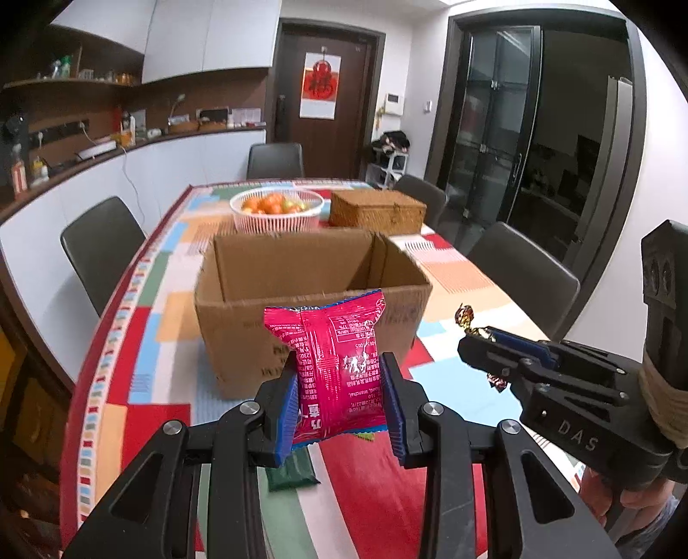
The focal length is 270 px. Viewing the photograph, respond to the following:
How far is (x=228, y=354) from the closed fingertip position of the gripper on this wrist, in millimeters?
154

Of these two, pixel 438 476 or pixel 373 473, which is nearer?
pixel 438 476

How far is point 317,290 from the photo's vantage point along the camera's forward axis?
0.399 m

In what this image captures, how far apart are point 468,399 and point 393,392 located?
307 millimetres

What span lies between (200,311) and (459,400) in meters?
0.338

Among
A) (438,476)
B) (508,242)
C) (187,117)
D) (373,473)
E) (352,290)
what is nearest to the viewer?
(438,476)

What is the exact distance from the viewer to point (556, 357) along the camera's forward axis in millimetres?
138

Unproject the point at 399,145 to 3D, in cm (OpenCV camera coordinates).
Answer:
(52.4, -132.0, 207.8)

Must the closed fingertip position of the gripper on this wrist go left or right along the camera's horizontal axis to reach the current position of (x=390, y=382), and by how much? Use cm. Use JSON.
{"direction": "right", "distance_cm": 1.9}

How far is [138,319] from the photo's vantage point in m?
0.364

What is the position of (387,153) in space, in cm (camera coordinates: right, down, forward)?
(39.9, -121.1, 205.5)

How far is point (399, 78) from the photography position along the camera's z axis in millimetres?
1853

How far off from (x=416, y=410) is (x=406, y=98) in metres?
2.716

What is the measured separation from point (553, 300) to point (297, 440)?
706 millimetres

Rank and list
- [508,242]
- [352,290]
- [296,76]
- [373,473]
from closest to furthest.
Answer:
1. [373,473]
2. [352,290]
3. [508,242]
4. [296,76]

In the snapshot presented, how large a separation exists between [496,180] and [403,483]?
1.774 m

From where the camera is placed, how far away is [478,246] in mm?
762

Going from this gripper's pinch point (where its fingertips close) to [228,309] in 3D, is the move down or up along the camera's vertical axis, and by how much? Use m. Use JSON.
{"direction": "up", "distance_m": 0.021}

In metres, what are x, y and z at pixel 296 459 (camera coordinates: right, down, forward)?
(-0.047, 0.174, 0.235)

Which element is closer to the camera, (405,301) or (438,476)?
(438,476)

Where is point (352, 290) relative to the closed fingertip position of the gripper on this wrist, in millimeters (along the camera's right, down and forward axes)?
(18, -39, 287)

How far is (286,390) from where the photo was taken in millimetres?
88

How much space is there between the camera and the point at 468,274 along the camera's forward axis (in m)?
0.609

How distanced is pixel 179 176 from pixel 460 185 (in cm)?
216.2

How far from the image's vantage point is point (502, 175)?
4.379ft

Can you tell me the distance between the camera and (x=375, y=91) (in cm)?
190.4

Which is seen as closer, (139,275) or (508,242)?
(139,275)
